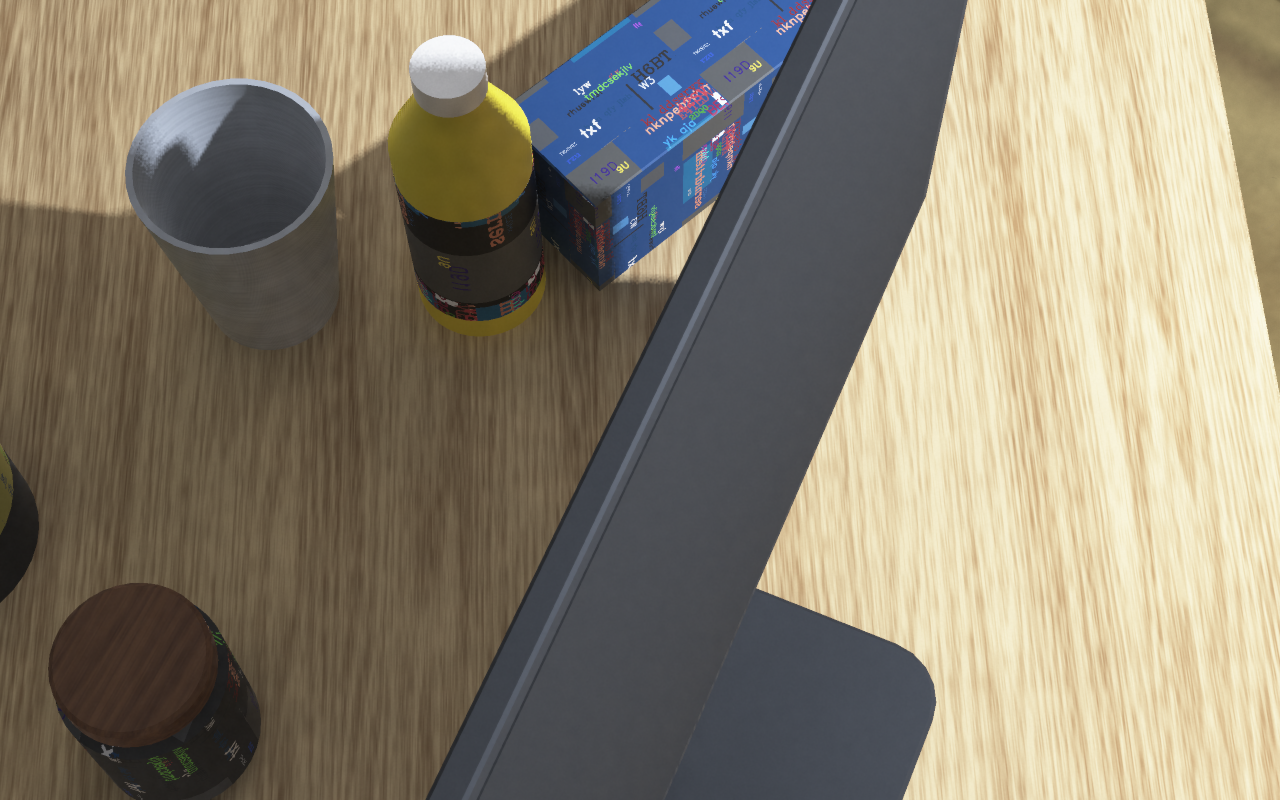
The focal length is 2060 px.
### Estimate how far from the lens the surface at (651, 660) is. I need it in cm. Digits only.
59.3

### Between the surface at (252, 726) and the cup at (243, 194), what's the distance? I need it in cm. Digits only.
24.6

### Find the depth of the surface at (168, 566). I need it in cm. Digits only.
89.6

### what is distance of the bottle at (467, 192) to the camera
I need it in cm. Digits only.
83.6

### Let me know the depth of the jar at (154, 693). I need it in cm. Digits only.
77.0

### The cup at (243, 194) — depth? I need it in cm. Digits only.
93.5

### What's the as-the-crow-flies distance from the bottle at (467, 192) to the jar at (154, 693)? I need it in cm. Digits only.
23.3

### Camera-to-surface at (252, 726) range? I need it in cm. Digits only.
84.1

